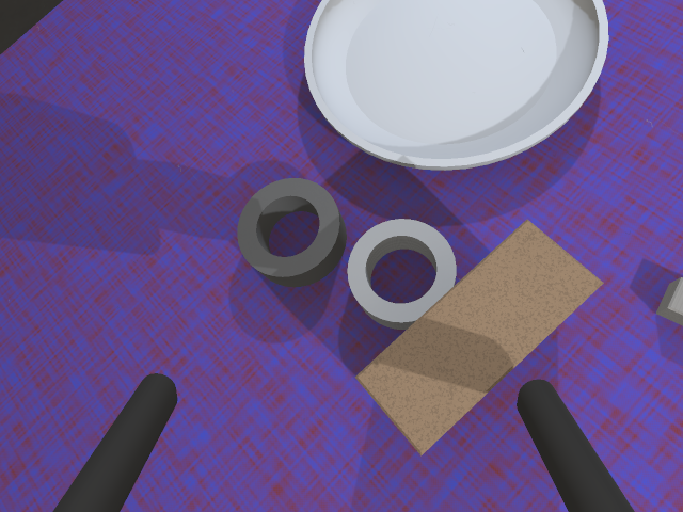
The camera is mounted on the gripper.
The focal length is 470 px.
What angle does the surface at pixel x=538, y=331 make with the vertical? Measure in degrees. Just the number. 89
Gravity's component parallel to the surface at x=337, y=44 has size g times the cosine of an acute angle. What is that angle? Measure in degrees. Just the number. 68
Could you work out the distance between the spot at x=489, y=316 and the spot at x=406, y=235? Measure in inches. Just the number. 2.8
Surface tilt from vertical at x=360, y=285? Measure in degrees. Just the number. 90
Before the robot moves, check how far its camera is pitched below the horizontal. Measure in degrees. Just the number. 69
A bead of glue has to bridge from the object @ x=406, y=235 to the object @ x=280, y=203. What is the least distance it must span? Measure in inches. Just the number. 0.4
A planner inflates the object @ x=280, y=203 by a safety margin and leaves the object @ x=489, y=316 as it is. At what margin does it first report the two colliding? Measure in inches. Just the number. 2.2
